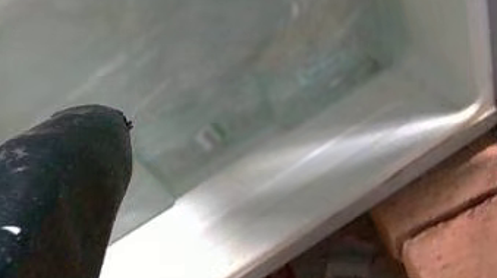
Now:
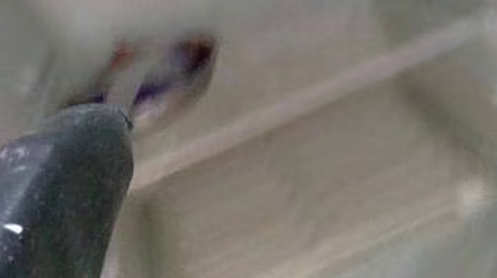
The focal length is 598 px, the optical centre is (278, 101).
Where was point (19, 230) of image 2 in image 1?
on the gripper
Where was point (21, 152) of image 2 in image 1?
on the gripper
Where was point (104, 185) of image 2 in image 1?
on the gripper
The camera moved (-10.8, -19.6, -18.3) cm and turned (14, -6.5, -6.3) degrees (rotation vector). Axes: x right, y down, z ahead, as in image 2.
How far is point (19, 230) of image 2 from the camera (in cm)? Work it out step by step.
In image 1: it moves with the camera, so can't triangulate
Estimated depth ≈ 6.3 cm
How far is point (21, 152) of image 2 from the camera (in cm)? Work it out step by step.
In image 1: it moves with the camera, so can't triangulate
Estimated depth ≈ 7.4 cm
